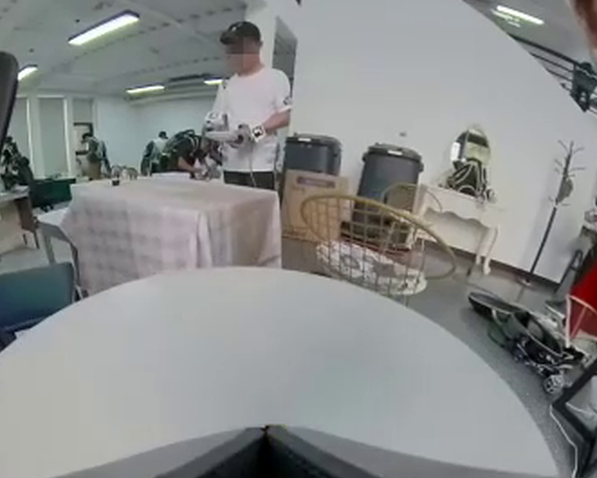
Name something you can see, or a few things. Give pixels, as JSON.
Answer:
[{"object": "tabletop", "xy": [233, 352]}]

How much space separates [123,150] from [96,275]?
21.328 ft

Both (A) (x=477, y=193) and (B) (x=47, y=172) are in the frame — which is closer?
(A) (x=477, y=193)

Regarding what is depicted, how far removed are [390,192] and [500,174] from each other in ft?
5.15

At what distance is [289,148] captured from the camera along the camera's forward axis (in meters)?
2.95

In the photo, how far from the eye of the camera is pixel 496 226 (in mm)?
2997

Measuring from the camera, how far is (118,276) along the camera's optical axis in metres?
0.84

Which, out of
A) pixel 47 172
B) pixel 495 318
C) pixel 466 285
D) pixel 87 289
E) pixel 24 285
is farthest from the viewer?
pixel 47 172

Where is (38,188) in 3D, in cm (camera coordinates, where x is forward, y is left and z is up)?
(307.3, 377.0, 98.0)

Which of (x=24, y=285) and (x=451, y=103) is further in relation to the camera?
(x=451, y=103)

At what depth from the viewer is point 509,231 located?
10.030 ft

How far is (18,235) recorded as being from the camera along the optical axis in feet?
7.26

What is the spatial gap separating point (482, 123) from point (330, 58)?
1.96 meters

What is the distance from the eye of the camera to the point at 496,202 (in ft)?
10.07

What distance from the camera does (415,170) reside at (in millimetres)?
2776

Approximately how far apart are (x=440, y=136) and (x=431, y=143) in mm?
142

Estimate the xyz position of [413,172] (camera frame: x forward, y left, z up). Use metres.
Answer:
(2.761, -1.168, 0.702)

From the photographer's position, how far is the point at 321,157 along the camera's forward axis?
2.90 metres
